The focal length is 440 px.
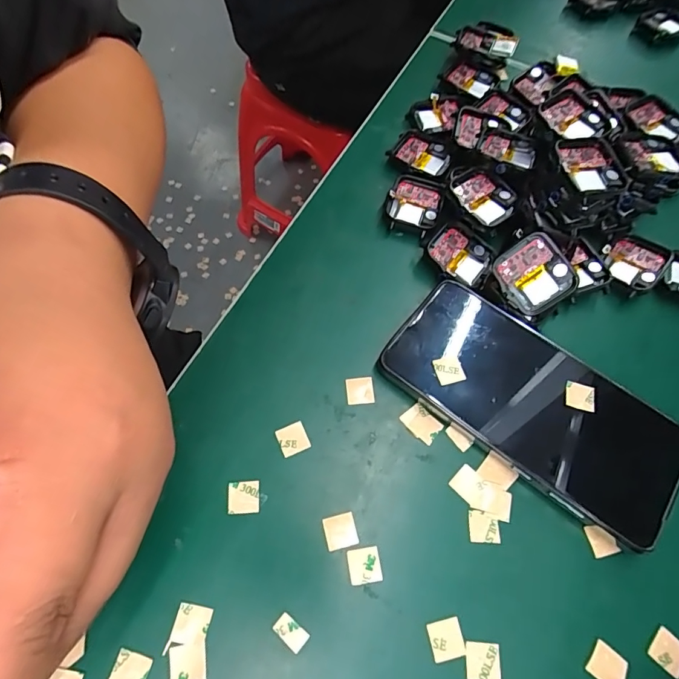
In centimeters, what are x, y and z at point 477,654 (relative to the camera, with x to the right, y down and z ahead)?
(6.3, 14.4, 20.0)

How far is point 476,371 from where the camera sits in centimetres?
24.9

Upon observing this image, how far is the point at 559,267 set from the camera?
0.842 ft

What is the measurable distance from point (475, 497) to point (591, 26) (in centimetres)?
47.1

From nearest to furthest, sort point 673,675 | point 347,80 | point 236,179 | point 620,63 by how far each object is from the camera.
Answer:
point 673,675
point 620,63
point 347,80
point 236,179

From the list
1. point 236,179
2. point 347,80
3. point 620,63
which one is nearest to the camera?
point 620,63

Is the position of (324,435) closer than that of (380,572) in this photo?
No

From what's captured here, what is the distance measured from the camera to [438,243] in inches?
11.30

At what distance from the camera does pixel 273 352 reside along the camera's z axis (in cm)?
25.9

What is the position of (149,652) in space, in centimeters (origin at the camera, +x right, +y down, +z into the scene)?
(-8.4, 13.8, 19.1)

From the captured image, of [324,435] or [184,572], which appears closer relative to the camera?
[184,572]

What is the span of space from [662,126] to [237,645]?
41.5cm

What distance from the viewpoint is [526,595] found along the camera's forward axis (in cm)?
21.2

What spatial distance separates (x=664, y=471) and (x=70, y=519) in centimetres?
26.5

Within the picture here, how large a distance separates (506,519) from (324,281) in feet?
0.56

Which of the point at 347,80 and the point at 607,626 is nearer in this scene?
the point at 607,626

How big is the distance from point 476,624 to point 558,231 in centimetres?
22.4

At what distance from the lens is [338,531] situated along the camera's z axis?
8.56 inches

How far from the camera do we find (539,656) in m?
0.20

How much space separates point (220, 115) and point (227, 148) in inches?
10.88

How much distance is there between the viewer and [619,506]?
0.22m

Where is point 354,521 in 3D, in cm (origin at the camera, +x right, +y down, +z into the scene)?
(0.8, 9.2, 22.0)

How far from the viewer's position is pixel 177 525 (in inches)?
8.40
